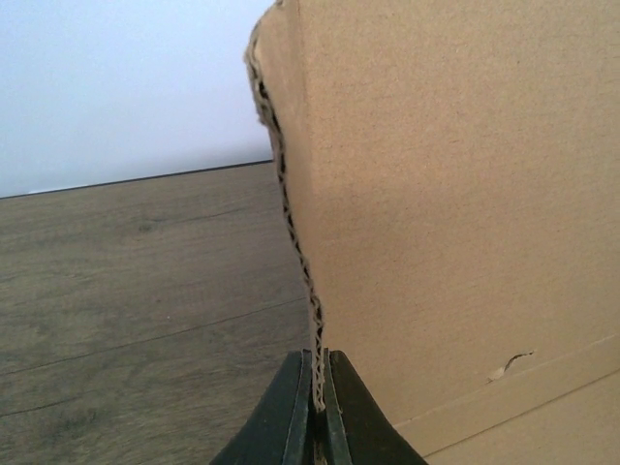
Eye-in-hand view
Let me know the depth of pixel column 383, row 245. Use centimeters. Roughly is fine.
12
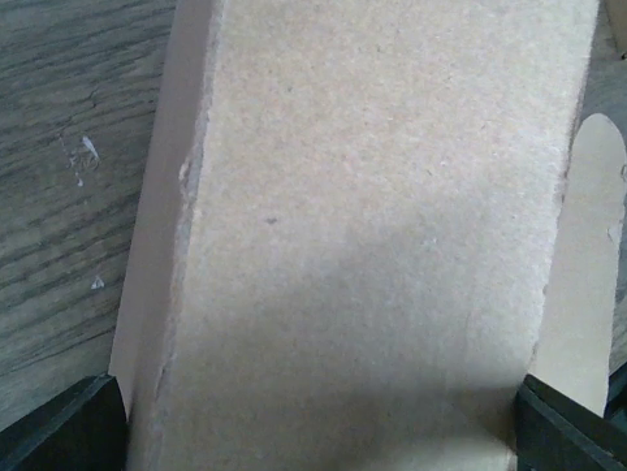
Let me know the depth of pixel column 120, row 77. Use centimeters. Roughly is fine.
24
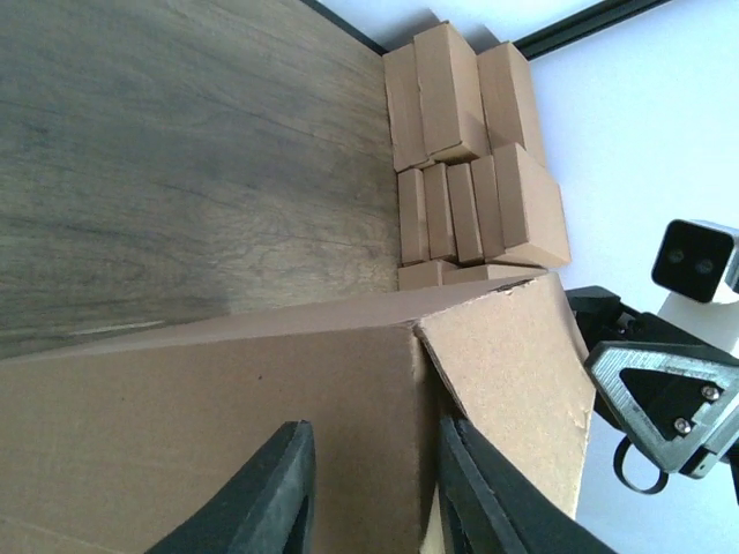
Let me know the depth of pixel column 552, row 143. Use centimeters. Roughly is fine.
74
